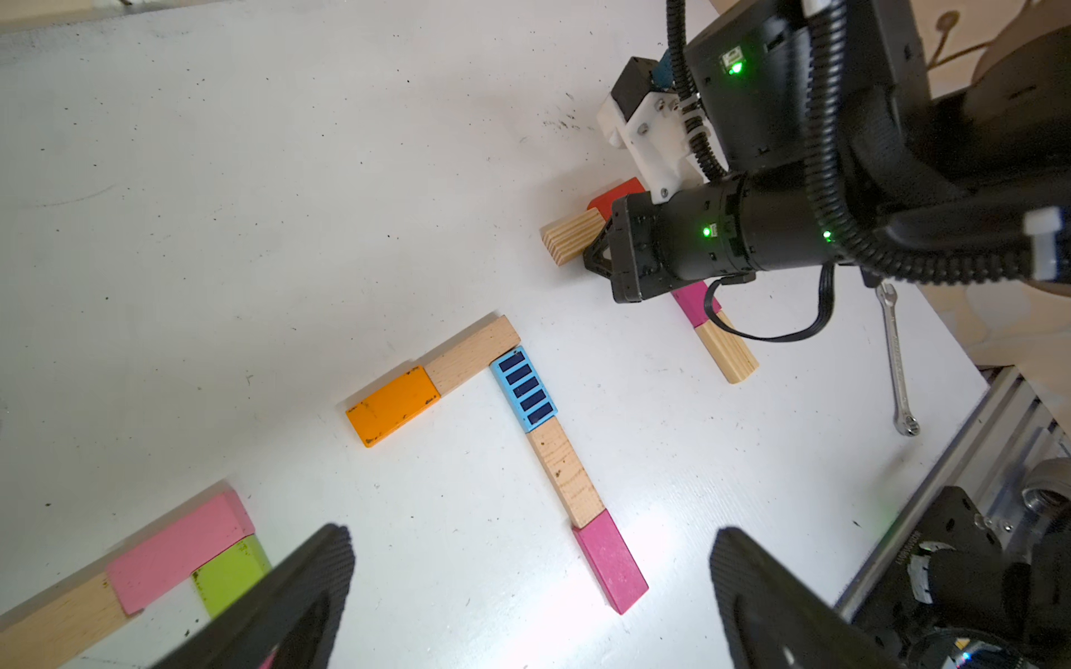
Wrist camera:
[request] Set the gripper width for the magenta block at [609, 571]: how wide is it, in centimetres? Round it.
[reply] ~3 centimetres
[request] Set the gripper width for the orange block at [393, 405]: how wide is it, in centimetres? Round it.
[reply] ~3 centimetres
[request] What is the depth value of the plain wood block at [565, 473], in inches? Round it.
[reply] ~11 inches
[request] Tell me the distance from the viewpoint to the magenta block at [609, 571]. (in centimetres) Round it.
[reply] ~27 centimetres
